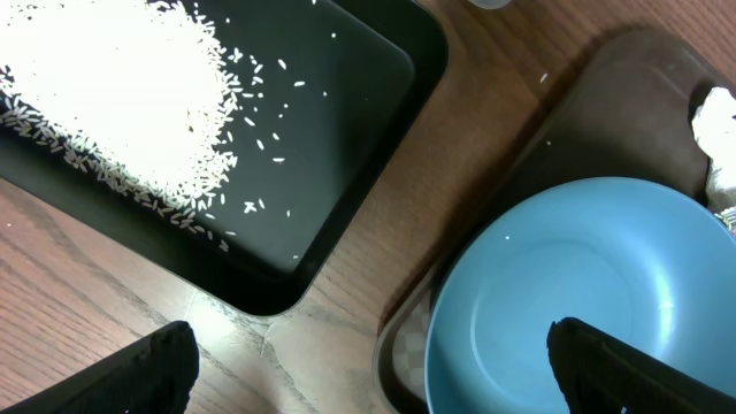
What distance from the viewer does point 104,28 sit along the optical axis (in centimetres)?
21.5

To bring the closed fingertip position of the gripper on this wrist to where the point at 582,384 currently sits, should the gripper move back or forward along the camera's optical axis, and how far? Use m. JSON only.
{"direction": "back", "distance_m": 0.017}

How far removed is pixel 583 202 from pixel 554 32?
0.111 metres

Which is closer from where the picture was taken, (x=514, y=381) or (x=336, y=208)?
(x=336, y=208)

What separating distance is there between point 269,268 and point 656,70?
28.2cm

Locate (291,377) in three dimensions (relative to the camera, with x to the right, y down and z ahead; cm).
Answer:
(-5.3, 11.2, 24.6)

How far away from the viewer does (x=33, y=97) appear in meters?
0.213

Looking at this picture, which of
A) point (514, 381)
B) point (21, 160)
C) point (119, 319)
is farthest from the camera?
point (514, 381)

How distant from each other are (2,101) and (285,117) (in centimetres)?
16.0

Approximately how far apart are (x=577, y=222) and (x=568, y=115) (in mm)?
70

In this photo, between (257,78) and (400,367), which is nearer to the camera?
(257,78)

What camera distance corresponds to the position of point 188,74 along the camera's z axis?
220 mm

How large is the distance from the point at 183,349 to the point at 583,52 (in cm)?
27.5

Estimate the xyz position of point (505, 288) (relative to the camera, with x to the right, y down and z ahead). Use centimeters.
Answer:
(8.9, 5.3, 24.8)

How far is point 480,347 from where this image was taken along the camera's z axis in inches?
9.89

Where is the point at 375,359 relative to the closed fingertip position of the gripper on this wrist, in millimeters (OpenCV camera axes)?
(4, 65, 147)

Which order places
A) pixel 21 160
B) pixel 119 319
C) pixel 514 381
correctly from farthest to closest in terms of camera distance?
pixel 514 381
pixel 119 319
pixel 21 160

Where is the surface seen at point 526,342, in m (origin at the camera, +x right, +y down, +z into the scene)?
(0.106, 0.092, 0.254)

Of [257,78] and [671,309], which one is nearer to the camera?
[257,78]

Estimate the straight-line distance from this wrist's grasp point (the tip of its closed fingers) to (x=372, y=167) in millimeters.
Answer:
149

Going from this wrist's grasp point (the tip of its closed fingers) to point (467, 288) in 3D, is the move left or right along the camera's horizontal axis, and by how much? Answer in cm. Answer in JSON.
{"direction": "right", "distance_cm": 6.3}

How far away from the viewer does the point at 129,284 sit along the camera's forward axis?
231 millimetres

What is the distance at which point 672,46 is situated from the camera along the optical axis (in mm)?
240

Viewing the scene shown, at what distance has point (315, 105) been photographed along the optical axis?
0.228m

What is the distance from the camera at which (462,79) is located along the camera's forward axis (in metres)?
0.237

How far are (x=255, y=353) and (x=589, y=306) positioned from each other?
22.7cm

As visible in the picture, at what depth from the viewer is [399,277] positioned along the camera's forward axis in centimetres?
24.5
